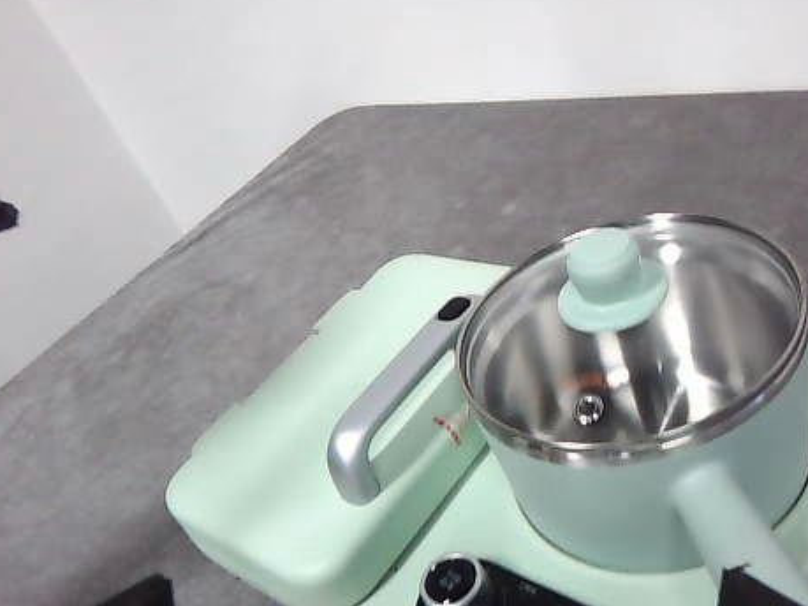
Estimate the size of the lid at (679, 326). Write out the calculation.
Physical span ≈ 15.4 cm
Edges: (464, 380), (804, 295)
Apparent span = √((804 - 464)² + (380 - 295)²) = 350 px
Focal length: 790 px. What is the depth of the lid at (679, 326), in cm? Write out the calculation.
Distance = focal length · physical span / apparent span = 790 · 15.4 / 350 = 34.8 cm
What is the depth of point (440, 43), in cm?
93.7
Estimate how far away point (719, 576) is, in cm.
29.3
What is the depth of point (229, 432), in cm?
50.9
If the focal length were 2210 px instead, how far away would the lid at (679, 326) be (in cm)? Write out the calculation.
Distance = focal length · physical span / apparent span = 2210 · 15.4 / 350 = 97.2 cm
